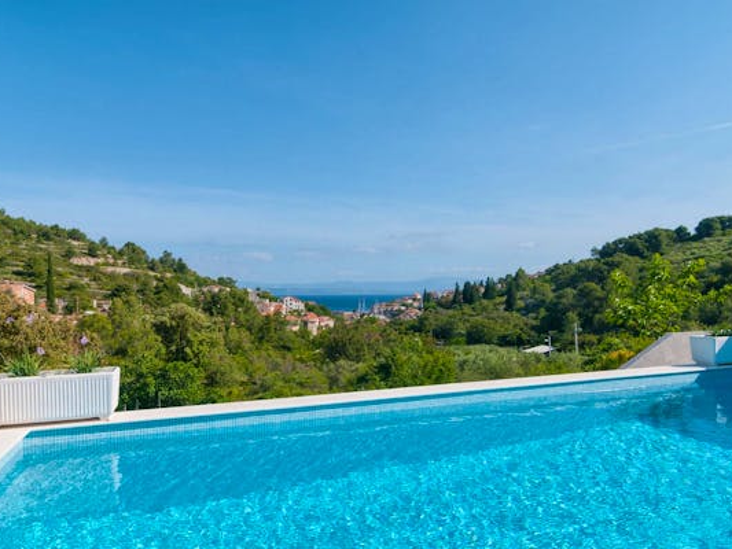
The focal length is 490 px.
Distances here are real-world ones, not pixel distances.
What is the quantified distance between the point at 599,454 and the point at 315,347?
77.3ft

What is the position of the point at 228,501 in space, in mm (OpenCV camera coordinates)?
(-1007, 1670, 3611)

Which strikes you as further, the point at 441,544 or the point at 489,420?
the point at 489,420

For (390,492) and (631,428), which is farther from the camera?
(631,428)

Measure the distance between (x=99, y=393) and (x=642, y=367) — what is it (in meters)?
8.00

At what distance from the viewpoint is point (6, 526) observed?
10.5 ft

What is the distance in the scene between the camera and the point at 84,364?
15.9 feet

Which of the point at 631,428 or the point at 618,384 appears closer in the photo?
the point at 631,428

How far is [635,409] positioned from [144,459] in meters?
5.72

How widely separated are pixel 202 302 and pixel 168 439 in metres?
34.0

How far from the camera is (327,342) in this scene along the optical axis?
2553 centimetres

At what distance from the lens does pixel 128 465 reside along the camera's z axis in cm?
432

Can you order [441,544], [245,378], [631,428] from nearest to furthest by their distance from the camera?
[441,544], [631,428], [245,378]

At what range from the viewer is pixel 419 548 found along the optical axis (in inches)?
114

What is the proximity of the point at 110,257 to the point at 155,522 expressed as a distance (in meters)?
60.9

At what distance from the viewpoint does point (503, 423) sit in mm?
5668

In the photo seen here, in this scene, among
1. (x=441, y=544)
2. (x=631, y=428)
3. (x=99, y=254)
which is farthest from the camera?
(x=99, y=254)

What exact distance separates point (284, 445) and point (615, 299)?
8.16 meters

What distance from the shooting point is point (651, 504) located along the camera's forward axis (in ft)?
11.2

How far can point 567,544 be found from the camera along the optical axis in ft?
9.50

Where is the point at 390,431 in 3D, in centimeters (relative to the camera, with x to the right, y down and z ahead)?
(27, 172, 537)

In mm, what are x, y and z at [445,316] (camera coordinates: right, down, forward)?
(8020, 4218, 49222)

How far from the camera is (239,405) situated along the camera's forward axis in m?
5.66
